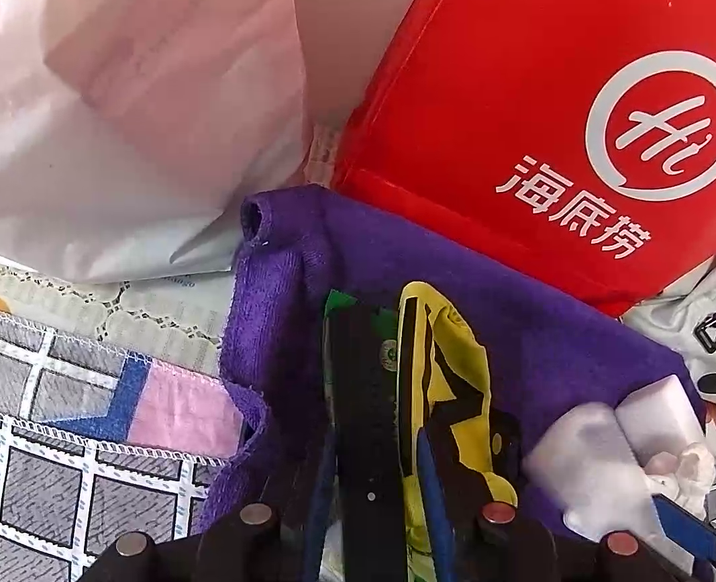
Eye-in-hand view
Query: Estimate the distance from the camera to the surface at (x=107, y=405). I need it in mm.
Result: Roughly 144 mm.
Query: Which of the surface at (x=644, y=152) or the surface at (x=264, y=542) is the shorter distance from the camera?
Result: That would be the surface at (x=264, y=542).
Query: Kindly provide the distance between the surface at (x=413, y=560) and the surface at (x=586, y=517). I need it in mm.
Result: 118 mm
